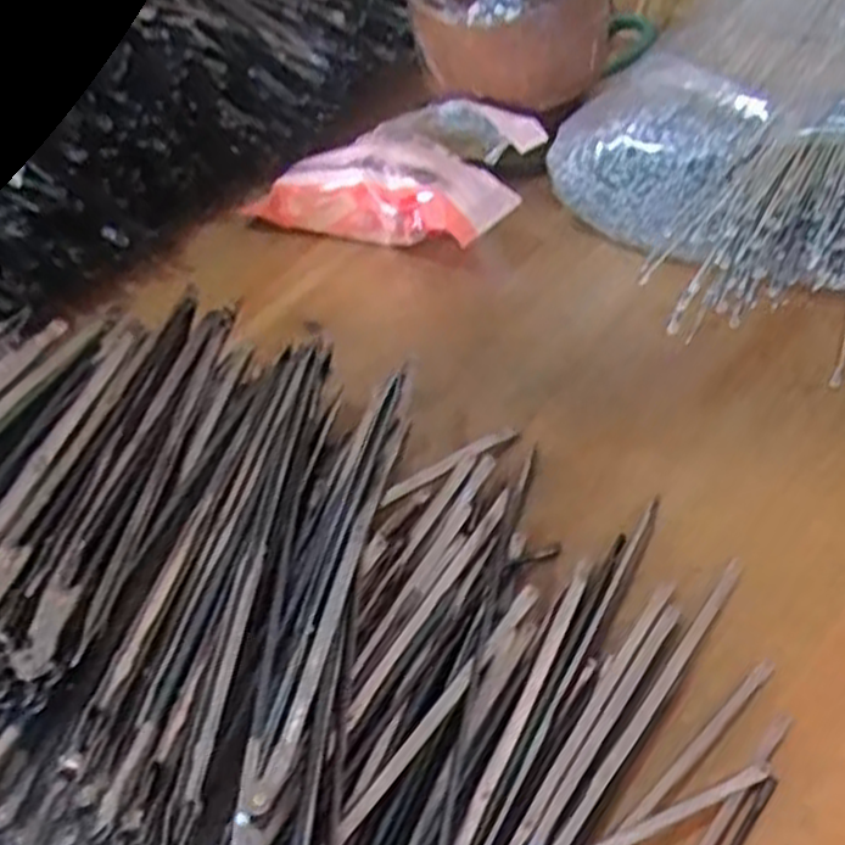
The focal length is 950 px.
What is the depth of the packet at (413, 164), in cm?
42.2
